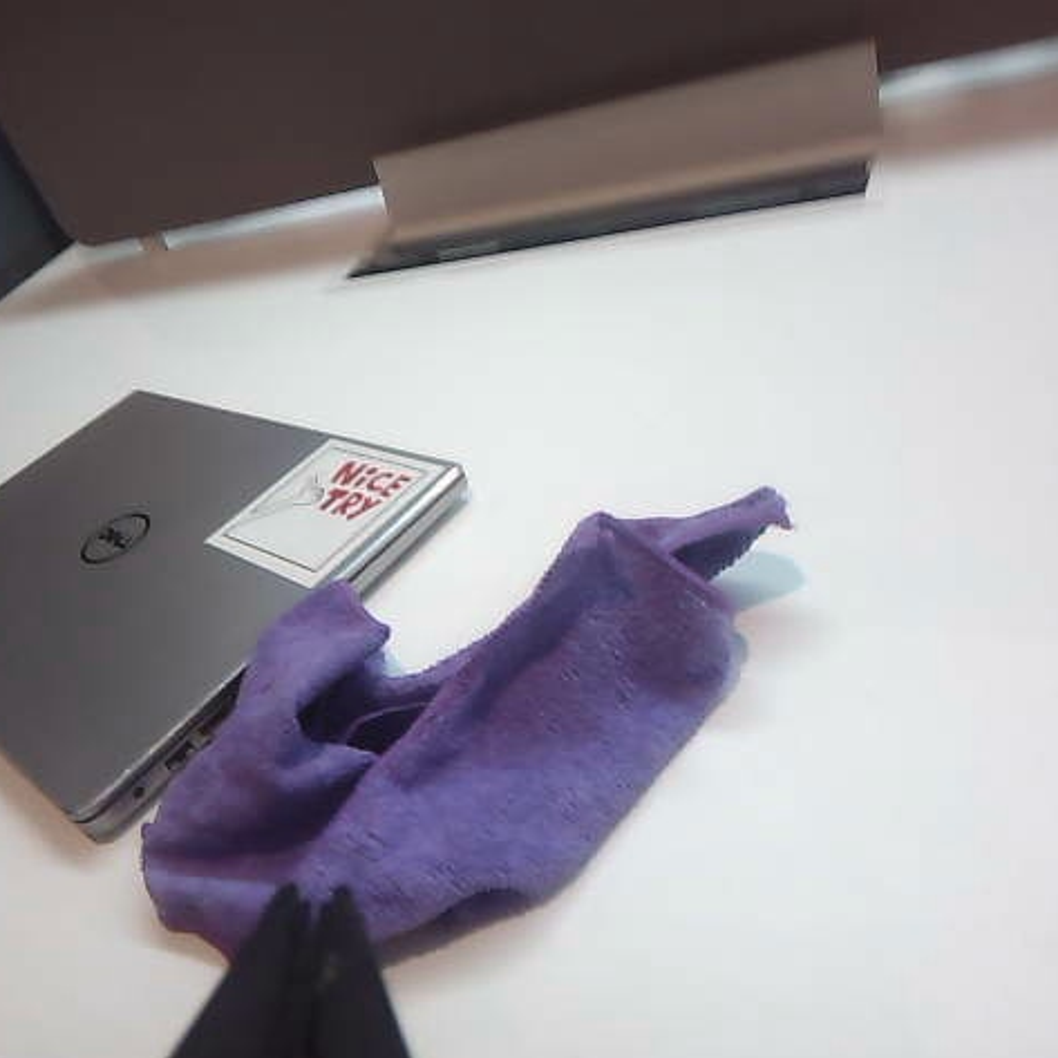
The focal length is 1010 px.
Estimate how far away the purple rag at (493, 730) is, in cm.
34.2
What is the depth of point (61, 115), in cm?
94.6
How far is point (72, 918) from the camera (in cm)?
37.2
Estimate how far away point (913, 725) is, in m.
0.307
